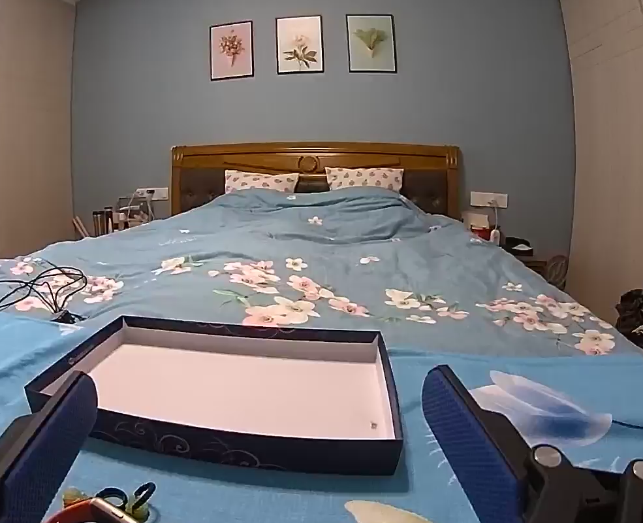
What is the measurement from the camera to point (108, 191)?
2.623 m

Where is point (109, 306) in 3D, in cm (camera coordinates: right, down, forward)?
(-41.5, 9.0, 70.9)

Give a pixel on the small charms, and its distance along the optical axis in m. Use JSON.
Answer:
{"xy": [124, 497], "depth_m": 0.200}

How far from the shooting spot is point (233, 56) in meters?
2.321

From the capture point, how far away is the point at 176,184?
246.3 cm

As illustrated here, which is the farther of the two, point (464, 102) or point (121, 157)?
point (121, 157)

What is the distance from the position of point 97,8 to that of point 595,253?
385.3 cm

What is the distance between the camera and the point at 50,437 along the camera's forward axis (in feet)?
0.212

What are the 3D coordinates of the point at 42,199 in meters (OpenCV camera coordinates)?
(-1.950, -0.449, 2.316)

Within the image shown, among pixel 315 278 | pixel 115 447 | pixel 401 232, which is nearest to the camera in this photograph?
pixel 115 447

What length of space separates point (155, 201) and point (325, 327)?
7.503ft

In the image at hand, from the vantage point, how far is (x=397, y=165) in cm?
228.0

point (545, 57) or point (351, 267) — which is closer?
point (351, 267)

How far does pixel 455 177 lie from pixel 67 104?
2.813 metres

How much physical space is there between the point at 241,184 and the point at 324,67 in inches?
35.62

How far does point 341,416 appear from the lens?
0.320m

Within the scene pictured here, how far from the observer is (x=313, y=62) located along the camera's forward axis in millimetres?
2283

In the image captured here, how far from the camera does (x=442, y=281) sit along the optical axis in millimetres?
1073
